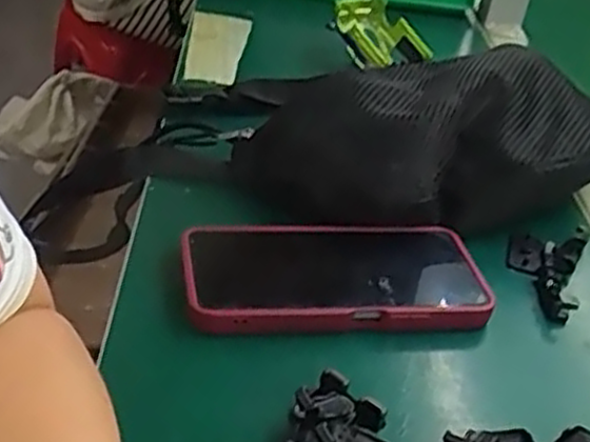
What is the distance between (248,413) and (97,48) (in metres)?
1.310

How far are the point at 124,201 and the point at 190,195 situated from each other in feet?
0.382

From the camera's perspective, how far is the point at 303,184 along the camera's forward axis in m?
0.512

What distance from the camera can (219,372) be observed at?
1.302 feet

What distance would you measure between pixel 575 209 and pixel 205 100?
0.281m

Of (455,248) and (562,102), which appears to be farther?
(562,102)

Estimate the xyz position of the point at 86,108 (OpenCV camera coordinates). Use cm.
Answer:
(-38.1, -20.4, 149.0)

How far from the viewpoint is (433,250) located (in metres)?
0.494

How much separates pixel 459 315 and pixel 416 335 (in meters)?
0.029

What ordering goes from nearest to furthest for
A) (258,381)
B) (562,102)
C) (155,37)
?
(258,381) < (562,102) < (155,37)

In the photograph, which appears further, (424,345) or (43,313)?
(424,345)

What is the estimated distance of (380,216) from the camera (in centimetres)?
47.3

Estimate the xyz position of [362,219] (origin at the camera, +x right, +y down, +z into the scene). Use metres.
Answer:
(0.039, -0.001, 0.474)

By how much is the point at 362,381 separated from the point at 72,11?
132.4cm

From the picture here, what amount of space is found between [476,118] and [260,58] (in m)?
0.418

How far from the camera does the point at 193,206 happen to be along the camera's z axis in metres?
0.513

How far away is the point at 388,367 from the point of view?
1.377 ft

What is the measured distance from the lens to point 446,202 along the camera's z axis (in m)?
0.489

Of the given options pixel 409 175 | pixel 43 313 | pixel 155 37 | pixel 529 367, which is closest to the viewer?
pixel 43 313

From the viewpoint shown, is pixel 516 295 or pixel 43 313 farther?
pixel 516 295

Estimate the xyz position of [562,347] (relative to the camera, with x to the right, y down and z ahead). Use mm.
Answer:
(149, 71, 453)

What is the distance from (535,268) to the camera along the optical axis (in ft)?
1.630

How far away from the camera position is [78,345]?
1.124 feet
